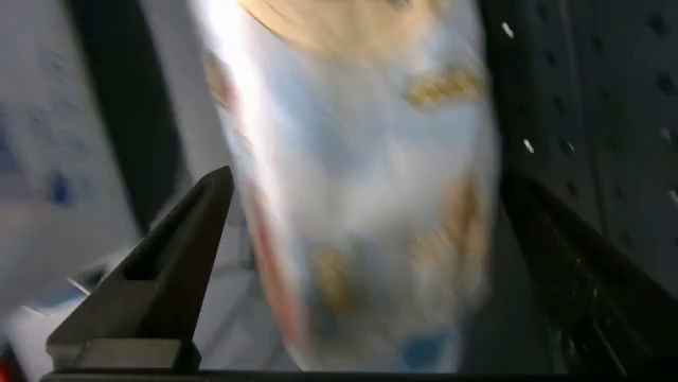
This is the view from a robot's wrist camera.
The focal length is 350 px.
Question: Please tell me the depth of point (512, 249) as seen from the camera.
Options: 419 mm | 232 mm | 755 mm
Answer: 232 mm

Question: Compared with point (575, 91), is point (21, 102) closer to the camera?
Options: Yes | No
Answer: Yes

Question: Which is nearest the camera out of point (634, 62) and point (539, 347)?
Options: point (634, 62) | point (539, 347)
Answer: point (634, 62)

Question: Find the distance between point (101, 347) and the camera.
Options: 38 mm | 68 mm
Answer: 68 mm

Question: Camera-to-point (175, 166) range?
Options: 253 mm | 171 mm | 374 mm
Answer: 171 mm

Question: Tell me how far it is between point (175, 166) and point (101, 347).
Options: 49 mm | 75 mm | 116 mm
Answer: 116 mm

